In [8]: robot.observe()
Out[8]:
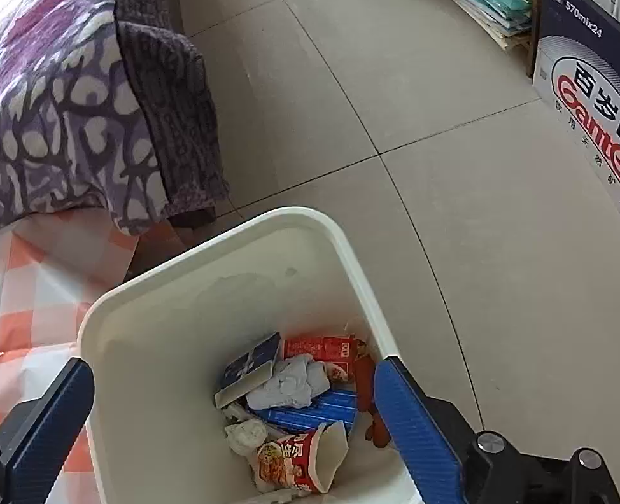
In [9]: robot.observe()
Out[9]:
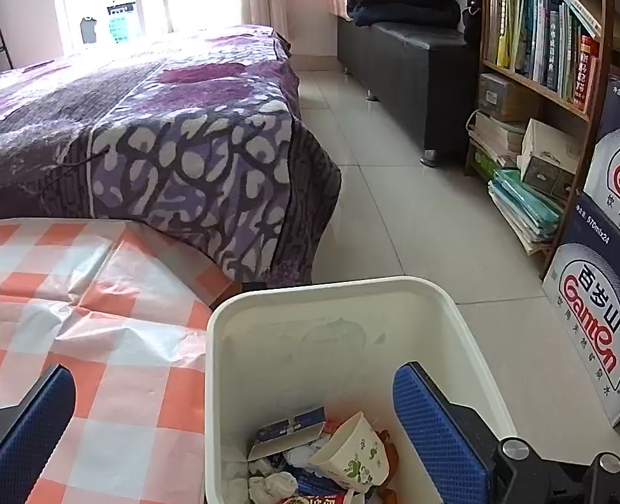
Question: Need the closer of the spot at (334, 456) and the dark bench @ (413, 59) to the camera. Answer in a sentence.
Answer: The closer one is the spot at (334, 456).

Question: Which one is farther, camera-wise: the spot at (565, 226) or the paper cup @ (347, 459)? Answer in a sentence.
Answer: That's the spot at (565, 226).

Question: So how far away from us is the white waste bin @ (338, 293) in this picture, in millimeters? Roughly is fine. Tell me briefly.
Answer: Looks like 369 mm.

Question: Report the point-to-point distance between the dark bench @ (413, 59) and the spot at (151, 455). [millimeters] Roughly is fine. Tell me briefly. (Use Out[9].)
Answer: About 1191 mm.

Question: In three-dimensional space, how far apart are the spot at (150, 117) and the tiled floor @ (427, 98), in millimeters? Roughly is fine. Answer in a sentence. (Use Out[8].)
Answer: I'd say 457 mm.

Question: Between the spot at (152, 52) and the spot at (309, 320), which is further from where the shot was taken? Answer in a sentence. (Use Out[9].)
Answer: The spot at (152, 52) is further away.

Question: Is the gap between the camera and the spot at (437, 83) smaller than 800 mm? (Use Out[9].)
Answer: No.

